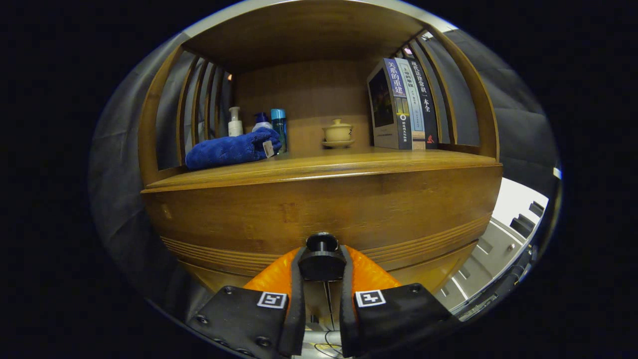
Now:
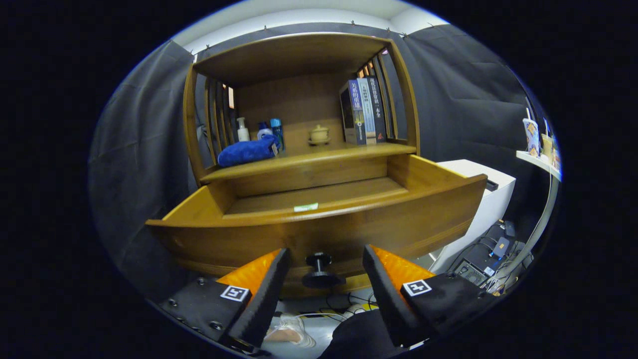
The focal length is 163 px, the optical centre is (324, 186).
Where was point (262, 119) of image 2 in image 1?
[263, 110]
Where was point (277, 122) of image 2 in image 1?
[280, 114]
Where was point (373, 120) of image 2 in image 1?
[421, 114]
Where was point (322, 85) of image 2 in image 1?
[344, 73]
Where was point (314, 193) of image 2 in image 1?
hidden
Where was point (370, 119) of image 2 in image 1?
[417, 113]
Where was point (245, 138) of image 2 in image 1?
[236, 134]
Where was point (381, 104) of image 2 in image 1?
[429, 95]
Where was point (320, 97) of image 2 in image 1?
[341, 87]
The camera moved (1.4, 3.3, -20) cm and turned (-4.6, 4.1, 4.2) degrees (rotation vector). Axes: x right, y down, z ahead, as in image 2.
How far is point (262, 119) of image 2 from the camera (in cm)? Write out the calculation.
In image 1: (263, 110)
Lens distortion: too large to triangulate
Depth by eye ≈ 61.5 cm
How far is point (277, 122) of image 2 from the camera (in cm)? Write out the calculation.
In image 1: (280, 114)
Lens distortion: too large to triangulate
Depth by eye ≈ 57.5 cm
